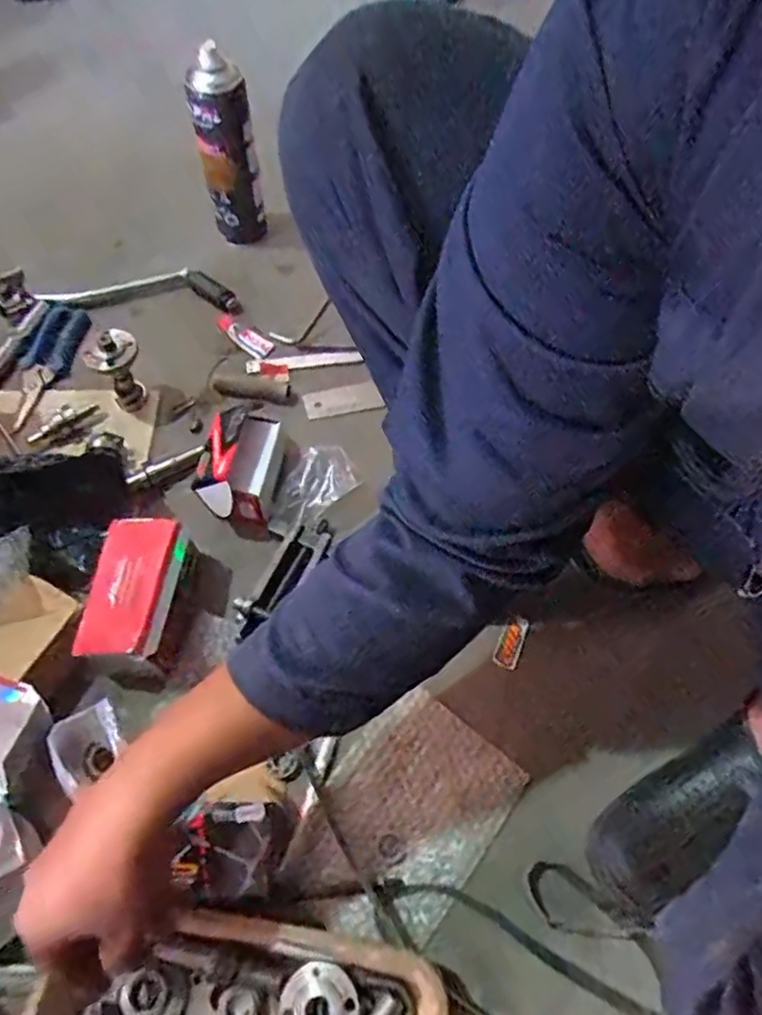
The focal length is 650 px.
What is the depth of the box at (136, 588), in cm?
55.7
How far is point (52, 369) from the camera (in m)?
0.73
